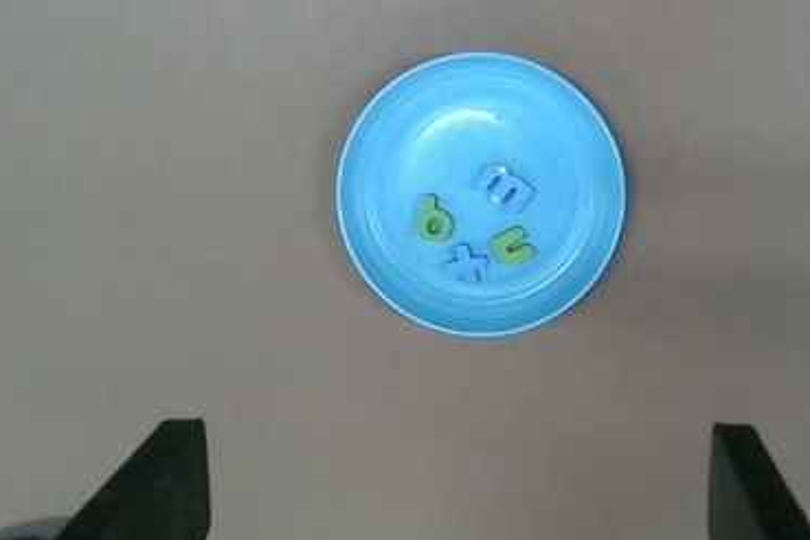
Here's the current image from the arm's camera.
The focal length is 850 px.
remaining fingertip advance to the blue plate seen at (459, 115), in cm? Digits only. 44.6
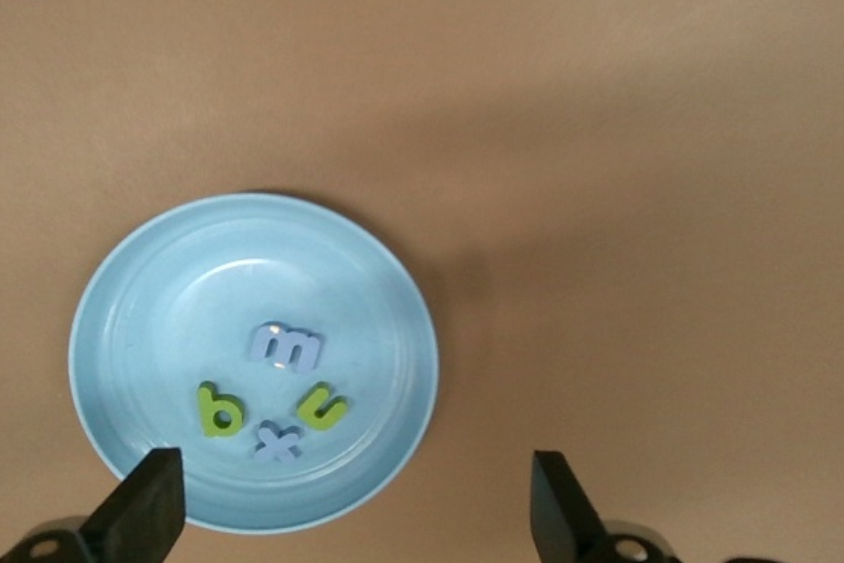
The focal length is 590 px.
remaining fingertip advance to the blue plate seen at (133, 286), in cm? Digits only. 16.1
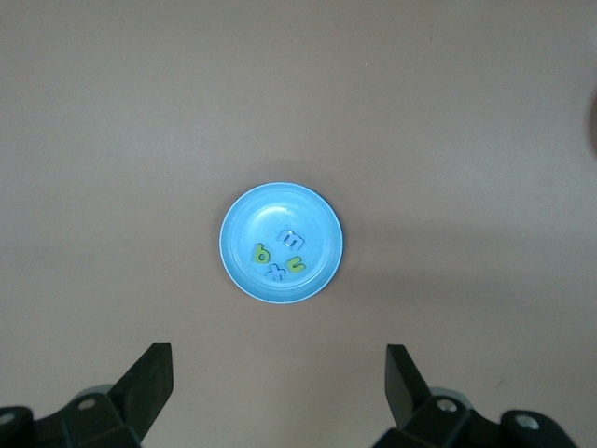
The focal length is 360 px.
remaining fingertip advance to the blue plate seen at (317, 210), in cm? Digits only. 43.8
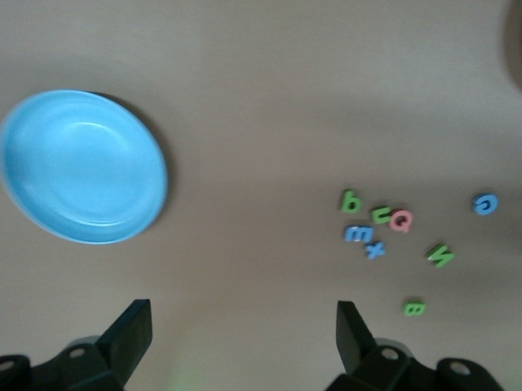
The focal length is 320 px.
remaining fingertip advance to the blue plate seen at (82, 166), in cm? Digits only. 25.1
